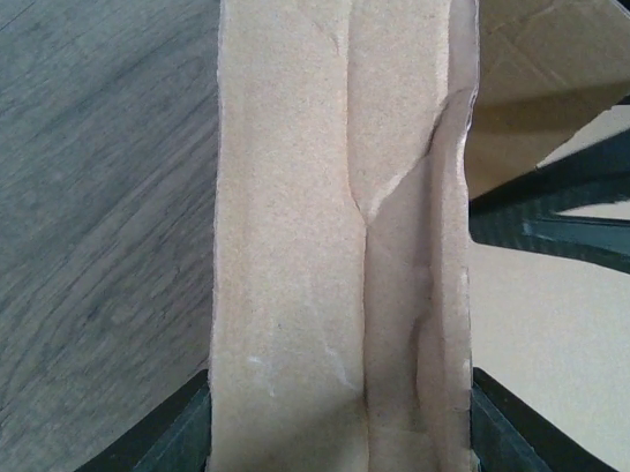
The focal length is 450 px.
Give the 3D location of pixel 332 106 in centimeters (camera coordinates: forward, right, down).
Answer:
(9.5, 0.4, -2.7)

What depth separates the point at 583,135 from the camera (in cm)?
28.8

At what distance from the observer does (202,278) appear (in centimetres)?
27.0

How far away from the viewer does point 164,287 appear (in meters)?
0.269

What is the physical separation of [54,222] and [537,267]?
11.57 inches

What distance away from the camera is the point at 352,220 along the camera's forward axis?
9.4 cm

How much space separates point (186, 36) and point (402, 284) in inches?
10.64

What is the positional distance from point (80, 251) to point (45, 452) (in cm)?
11.1

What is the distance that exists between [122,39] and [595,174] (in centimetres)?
29.6

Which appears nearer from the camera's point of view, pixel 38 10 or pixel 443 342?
pixel 443 342

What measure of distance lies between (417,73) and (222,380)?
0.072m

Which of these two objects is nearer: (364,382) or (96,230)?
(364,382)

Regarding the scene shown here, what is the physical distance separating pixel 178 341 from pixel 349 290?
0.197m

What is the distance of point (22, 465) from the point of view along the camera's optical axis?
0.250 meters

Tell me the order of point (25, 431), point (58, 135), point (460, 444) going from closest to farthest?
1. point (460, 444)
2. point (25, 431)
3. point (58, 135)

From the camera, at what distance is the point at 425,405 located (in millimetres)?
88

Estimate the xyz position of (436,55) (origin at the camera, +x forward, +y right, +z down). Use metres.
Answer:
(0.093, 0.026, -0.038)

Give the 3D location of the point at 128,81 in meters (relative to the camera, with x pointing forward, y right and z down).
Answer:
(0.292, -0.119, -0.099)

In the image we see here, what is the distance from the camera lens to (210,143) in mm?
285

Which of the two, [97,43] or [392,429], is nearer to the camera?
[392,429]

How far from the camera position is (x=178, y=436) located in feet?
0.243

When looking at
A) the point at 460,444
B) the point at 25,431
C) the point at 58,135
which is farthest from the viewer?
the point at 58,135

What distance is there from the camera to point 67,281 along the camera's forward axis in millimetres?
268
